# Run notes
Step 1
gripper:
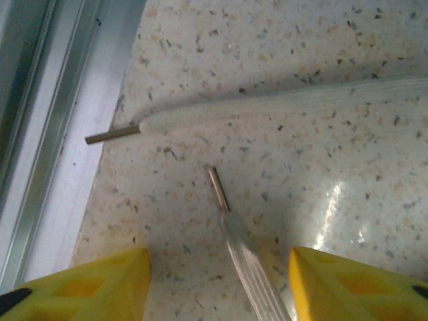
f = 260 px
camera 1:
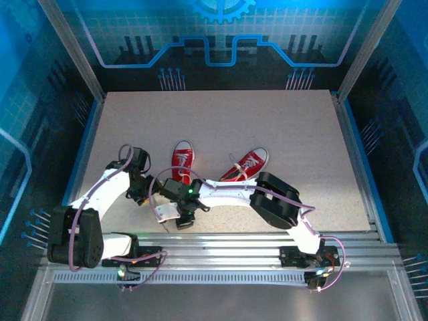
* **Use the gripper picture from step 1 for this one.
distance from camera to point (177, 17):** 90 mm
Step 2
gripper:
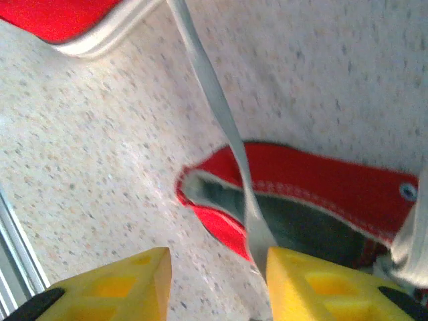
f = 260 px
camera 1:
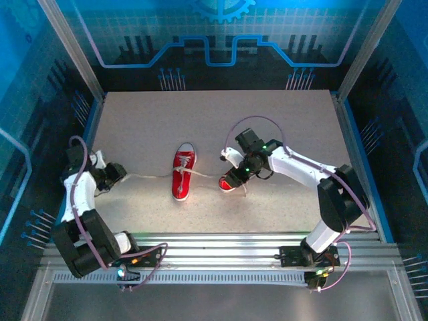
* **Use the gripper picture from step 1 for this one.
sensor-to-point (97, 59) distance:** 91 mm
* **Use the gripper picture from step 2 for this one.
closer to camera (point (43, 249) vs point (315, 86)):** Point (315, 86)
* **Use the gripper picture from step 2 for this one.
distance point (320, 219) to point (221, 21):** 144 mm
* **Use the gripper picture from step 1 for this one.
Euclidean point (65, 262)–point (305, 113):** 105 mm
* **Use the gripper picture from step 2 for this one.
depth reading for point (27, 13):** 145 mm
